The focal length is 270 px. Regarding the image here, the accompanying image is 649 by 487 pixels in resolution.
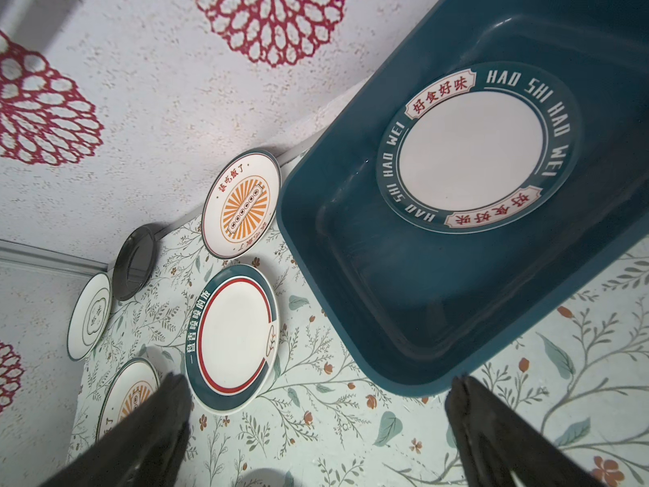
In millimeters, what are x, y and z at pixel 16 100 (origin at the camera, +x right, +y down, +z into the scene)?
(-391, -170, 341)

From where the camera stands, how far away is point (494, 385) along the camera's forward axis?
226mm

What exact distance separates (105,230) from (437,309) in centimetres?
68.9

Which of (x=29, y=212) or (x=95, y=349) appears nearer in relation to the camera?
(x=29, y=212)

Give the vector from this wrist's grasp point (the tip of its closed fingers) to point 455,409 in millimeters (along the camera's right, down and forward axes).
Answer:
(47, 6, 1)

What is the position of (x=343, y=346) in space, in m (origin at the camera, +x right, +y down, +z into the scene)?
(0.021, 0.106, 0.303)

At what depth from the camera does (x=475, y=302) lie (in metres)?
0.24

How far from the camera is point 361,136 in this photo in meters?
0.32

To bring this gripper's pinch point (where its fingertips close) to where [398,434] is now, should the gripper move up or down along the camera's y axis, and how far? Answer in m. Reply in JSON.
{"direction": "down", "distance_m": 0.115}

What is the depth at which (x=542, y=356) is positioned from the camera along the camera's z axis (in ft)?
0.71

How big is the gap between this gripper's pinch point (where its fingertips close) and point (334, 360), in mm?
221

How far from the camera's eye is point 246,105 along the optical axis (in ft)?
1.31

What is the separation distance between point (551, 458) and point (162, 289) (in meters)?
0.58

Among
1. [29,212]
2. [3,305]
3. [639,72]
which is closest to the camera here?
[639,72]

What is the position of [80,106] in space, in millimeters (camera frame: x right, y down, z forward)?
(-328, -173, 361)

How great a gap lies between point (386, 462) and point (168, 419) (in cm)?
24.1

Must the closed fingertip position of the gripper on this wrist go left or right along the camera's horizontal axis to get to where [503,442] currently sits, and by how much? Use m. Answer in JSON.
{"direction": "right", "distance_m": 0.047}

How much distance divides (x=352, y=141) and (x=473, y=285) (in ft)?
0.64

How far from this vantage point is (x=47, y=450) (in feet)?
1.84

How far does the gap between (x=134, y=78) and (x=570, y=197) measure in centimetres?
49.2

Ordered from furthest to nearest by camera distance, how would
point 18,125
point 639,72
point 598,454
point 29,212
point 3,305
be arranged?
point 3,305
point 29,212
point 18,125
point 639,72
point 598,454

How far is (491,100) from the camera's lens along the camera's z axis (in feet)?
0.90

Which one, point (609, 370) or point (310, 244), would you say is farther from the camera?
point (310, 244)

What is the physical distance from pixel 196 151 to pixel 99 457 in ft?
1.55

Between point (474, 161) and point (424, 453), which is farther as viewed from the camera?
point (474, 161)

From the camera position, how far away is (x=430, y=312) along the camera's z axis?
26.1 cm

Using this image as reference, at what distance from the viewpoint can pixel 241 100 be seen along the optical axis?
0.39 meters
